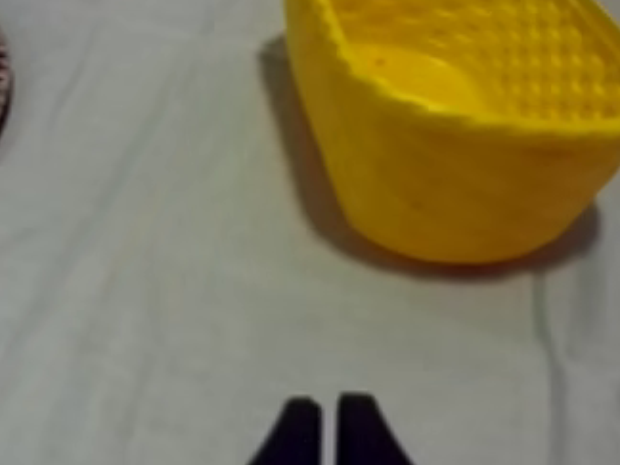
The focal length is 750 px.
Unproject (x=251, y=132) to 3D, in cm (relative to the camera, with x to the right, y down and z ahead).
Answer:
(-3.3, -5.6, 41.3)

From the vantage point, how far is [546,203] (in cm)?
33.0

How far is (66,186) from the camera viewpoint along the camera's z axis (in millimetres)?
358

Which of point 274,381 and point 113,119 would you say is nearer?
point 274,381

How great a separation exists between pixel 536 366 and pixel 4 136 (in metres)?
0.297

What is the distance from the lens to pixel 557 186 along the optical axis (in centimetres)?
32.0

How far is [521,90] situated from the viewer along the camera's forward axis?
0.454 metres

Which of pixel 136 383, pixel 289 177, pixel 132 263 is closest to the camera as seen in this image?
pixel 136 383

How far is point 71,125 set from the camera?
390 mm

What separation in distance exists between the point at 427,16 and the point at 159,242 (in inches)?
9.93

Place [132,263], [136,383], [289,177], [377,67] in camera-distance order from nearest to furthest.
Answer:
[136,383] < [132,263] < [289,177] < [377,67]

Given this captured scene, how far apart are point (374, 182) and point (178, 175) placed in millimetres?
108

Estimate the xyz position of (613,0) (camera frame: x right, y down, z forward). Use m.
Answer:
(0.262, -0.207, 0.592)

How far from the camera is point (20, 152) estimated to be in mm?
369

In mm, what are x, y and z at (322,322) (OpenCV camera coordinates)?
(6, 40, 330)

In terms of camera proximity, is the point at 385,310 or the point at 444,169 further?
the point at 385,310

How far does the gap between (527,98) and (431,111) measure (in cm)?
19.2

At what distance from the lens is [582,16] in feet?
1.349

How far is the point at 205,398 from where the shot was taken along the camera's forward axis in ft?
0.955

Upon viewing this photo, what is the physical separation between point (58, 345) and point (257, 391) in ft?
0.280

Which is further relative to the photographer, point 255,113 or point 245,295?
point 255,113

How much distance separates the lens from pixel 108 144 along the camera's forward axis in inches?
15.15

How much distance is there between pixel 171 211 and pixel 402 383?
0.456 ft
